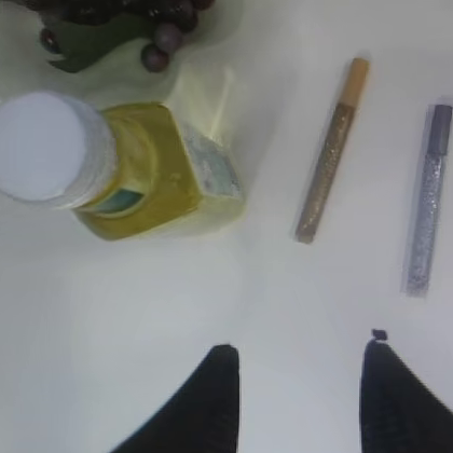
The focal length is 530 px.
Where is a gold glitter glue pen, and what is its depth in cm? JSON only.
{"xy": [345, 110], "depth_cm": 36.1}
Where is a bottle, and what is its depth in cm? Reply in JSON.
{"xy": [134, 172], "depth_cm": 21.2}
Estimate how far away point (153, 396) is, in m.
0.387
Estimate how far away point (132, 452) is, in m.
0.077
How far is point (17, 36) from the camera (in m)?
0.369
